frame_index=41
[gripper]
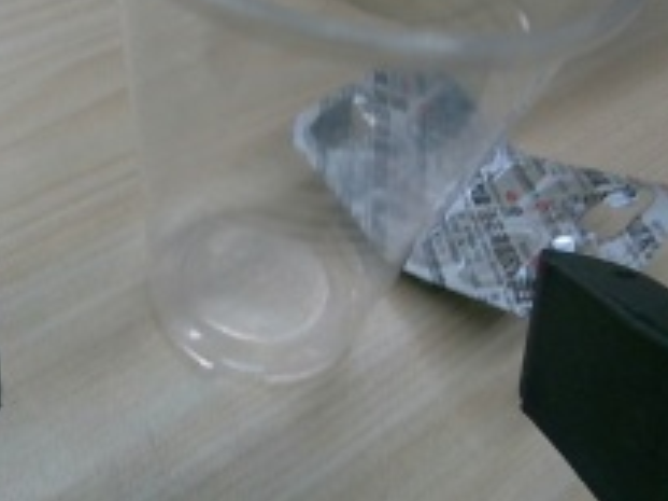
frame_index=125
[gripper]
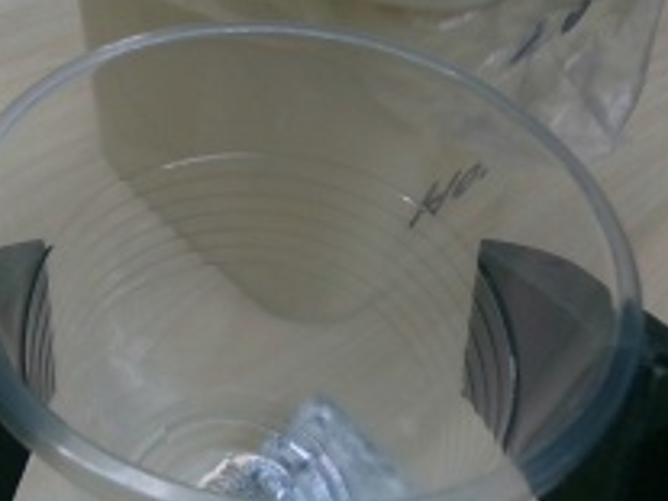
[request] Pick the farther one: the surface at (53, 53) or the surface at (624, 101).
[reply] surface at (53, 53)
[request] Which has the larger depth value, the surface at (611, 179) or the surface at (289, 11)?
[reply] surface at (611, 179)
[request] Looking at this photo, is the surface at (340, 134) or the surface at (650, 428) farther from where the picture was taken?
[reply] surface at (340, 134)
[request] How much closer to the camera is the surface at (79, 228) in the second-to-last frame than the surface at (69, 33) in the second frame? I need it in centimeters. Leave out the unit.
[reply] 18.0
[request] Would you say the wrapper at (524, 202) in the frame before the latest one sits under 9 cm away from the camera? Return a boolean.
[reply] False
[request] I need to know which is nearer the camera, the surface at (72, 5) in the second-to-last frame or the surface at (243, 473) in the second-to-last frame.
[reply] surface at (243, 473) in the second-to-last frame
